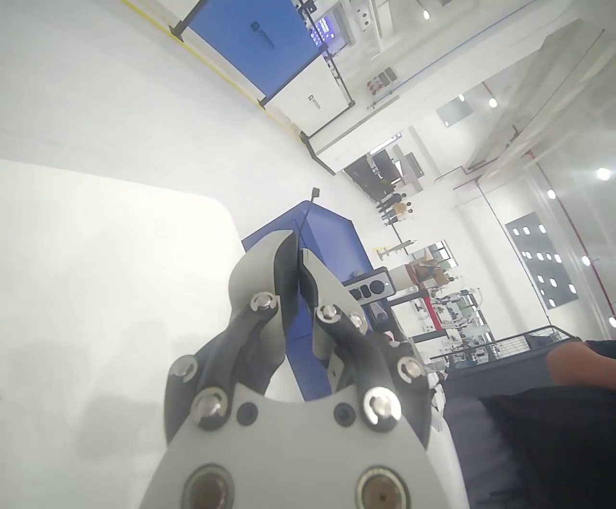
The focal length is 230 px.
<question>Can you tell how far the point at (x=343, y=48) is from the camera, in cm?</question>
<answer>Roughly 348 centimeters</answer>
<question>Can you tell how far the point at (x=291, y=144) is from the camera, in cm?</question>
<answer>Roughly 380 centimeters</answer>
<question>How far does the point at (x=474, y=88) lie from the point of view of this shot, in cm?</question>
<answer>Roughly 495 centimeters</answer>
<question>Which sits further from the lens, the point at (x=141, y=458) or the point at (x=219, y=267)?</question>
<answer>The point at (x=219, y=267)</answer>
